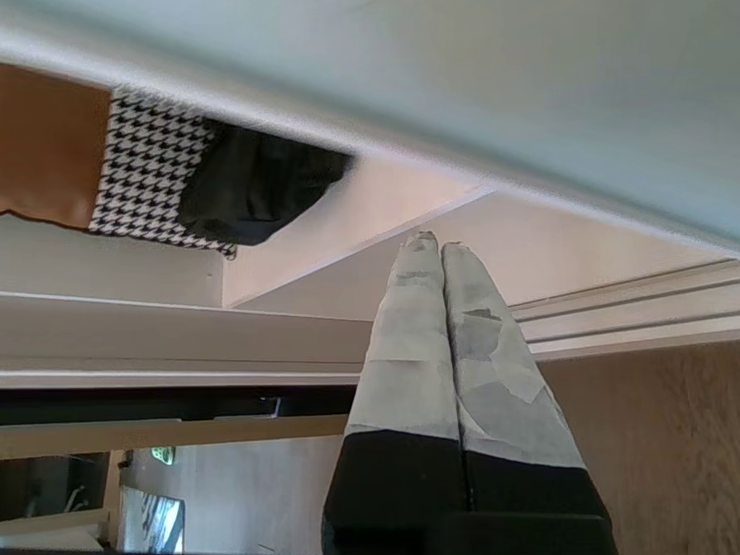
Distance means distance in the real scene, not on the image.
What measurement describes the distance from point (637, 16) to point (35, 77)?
2.698ft

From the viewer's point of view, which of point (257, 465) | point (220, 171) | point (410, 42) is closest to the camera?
point (410, 42)

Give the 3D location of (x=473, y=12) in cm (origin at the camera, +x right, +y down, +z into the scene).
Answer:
(2.4, -6.1, 12.2)

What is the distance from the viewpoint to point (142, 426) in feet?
3.18

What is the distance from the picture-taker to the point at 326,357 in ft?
3.44

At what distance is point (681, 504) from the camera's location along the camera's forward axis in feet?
2.55

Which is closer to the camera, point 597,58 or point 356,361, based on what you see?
point 597,58

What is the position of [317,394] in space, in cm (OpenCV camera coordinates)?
(-11.8, 26.3, 121.0)

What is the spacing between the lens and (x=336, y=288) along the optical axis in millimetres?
1080

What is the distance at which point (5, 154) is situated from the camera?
71.7cm

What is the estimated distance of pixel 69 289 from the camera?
81.7cm

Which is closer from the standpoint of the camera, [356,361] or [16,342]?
[16,342]

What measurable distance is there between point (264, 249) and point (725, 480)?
744 mm

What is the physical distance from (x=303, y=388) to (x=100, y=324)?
467 millimetres

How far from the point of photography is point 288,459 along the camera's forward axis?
1755 millimetres

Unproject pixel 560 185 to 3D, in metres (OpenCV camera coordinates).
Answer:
(0.067, -0.032, 0.186)

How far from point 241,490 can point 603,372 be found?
1.59 meters

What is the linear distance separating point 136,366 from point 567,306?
71.8 cm

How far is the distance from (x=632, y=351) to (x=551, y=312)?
5.66 inches

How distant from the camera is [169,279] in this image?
2.966 feet

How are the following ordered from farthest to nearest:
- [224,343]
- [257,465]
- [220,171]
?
1. [257,465]
2. [224,343]
3. [220,171]

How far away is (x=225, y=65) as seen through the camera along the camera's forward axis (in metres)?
0.12

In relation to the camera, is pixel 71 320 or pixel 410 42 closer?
pixel 410 42
